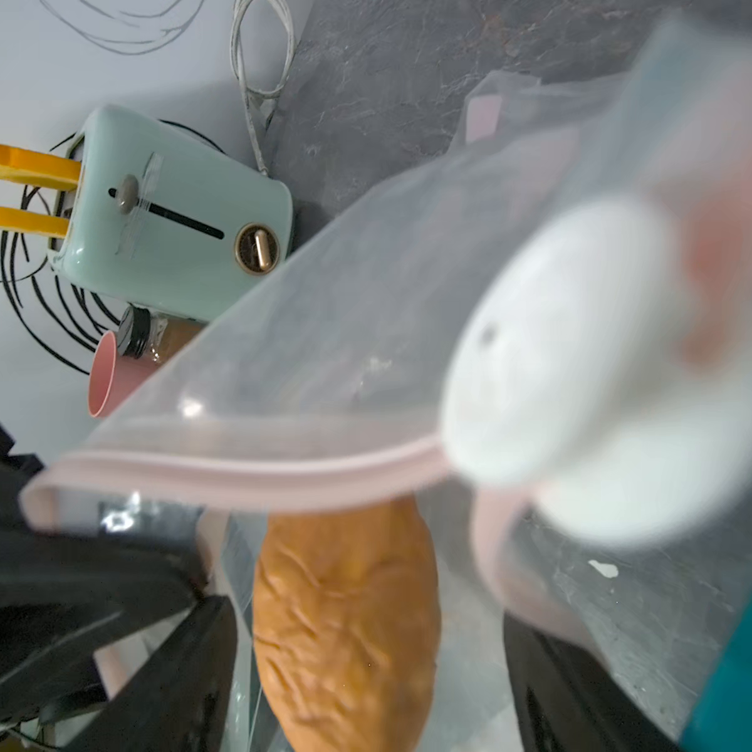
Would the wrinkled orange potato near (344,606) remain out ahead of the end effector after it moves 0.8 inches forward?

Nope.

